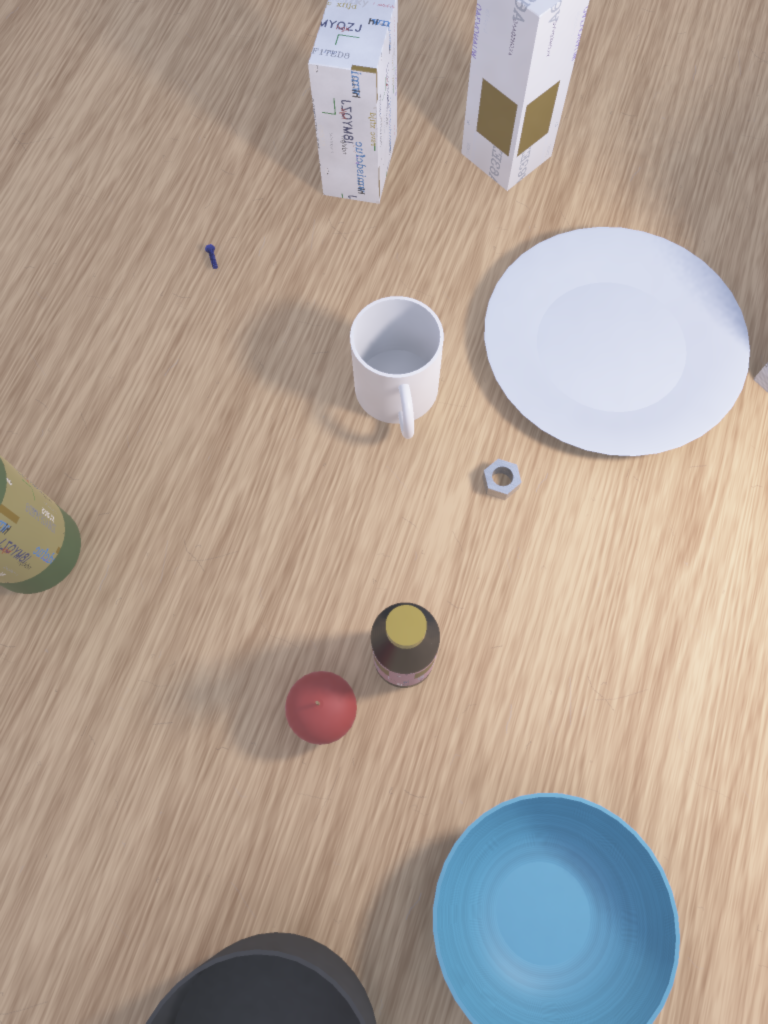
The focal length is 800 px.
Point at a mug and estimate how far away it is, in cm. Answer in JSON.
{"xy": [396, 350], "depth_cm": 82.2}
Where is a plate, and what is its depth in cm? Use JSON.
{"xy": [617, 341], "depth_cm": 82.2}
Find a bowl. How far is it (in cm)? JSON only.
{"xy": [555, 917], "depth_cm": 64.6}
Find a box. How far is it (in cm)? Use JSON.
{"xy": [355, 96], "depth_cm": 75.7}
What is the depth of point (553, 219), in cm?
87.9
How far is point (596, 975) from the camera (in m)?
0.625
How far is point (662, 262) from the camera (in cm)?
84.0
